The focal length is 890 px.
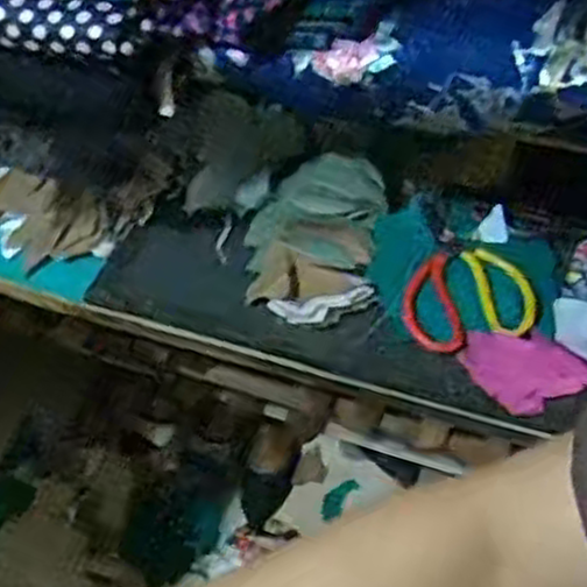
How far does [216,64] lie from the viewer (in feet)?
2.38

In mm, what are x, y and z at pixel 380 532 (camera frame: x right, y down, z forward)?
(36, 99, 371)

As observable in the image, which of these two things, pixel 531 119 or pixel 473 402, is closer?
pixel 531 119

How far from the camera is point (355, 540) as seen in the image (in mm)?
372

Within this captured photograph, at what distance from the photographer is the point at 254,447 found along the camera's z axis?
1.37 metres

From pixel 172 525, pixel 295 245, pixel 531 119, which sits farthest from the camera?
pixel 172 525

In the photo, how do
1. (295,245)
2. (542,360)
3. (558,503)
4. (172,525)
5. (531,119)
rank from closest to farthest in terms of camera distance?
(558,503) < (531,119) < (542,360) < (295,245) < (172,525)

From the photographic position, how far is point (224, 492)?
1.38 meters

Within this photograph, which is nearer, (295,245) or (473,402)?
(473,402)

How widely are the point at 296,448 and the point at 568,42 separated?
0.90 metres

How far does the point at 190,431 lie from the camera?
138.9 centimetres

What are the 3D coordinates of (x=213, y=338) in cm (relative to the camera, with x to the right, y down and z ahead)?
(-8.0, 4.5, 90.7)

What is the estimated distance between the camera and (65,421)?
1401mm

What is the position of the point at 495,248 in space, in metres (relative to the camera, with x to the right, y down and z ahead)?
(0.201, -0.045, 0.878)

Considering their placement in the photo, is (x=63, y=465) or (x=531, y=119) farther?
(x=63, y=465)

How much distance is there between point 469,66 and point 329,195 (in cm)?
29.7

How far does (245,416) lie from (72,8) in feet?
2.59

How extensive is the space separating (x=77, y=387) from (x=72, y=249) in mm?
476

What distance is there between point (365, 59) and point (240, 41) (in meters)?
0.10

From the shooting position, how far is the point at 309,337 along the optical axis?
86.7 cm

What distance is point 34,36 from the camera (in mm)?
691

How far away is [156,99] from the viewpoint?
0.80 metres

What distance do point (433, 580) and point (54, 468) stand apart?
1148mm
